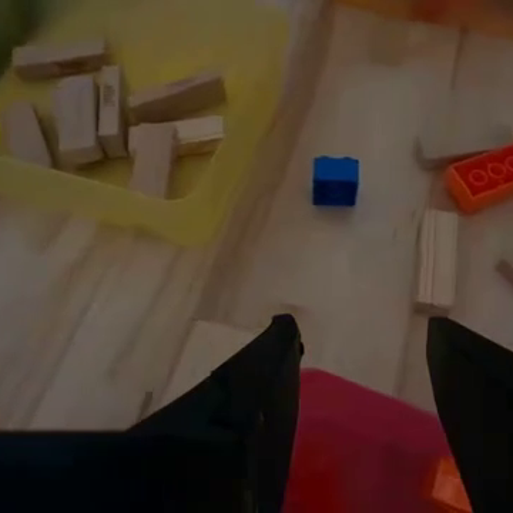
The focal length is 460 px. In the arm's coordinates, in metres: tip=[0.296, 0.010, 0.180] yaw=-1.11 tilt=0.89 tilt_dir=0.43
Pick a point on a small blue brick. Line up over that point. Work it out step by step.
Small blue brick: at (337, 181)
Where the gripper would land: (332, 457)
Gap right in the picture ≈ 0.002 m
Gap up in the picture ≈ 0.171 m
Picture right, in the arm's axes = (cos(yaw), sin(yaw)) = (cos(-1.11), sin(-1.11)) = (0.445, -0.896)
Picture up, in the arm's axes = (-sin(yaw), cos(yaw)) = (0.896, 0.445)
Move = gap right * picture right + gap up * picture up = 0.002 * (0.445, -0.896) + 0.171 * (0.896, 0.445) = (0.154, 0.074) m
Goal = tip + move = (0.296, 0.010) + (0.154, 0.074) = (0.450, 0.084) m
Length of the move = sqrt(0.154^2 + 0.074^2) = 0.171 m
Already lined up (within 0.02 m)? 0.171 >= 0.02, so no
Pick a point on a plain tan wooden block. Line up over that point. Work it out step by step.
Plain tan wooden block: at (438, 260)
Where the gripper would land: (332, 457)
Gap right in the picture ≈ 0.071 m
Gap up in the picture ≈ 0.121 m
Picture right, in the arm's axes = (cos(yaw), sin(yaw)) = (cos(-1.11), sin(-1.11)) = (0.445, -0.896)
Picture up, in the arm's axes = (-sin(yaw), cos(yaw)) = (0.896, 0.445)
Move = gap right * picture right + gap up * picture up = 0.071 * (0.445, -0.896) + 0.121 * (0.896, 0.445) = (0.140, -0.010) m
Goal = tip + move = (0.296, 0.010) + (0.140, -0.010) = (0.436, 0.000) m
Length of the move = sqrt(0.140^2 + (-0.010)^2) = 0.140 m
Already lined up (within 0.02 m)? 0.140 >= 0.02, so no
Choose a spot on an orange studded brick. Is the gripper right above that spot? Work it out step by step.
Orange studded brick: at (493, 175)
Where the gripper would land: (332, 457)
Gap right in the picture ≈ 0.118 m
Gap up in the picture ≈ 0.185 m
Picture right, in the arm's axes = (cos(yaw), sin(yaw)) = (cos(-1.11), sin(-1.11)) = (0.445, -0.896)
Picture up, in the arm's axes = (-sin(yaw), cos(yaw)) = (0.896, 0.445)
Move = gap right * picture right + gap up * picture up = 0.118 * (0.445, -0.896) + 0.185 * (0.896, 0.445) = (0.218, -0.023) m
Goal = tip + move = (0.296, 0.010) + (0.218, -0.023) = (0.514, -0.013) m
Length of the move = sqrt(0.218^2 + (-0.023)^2) = 0.219 m
Lined up (within 0.02 m)? 0.219 >= 0.02, so no
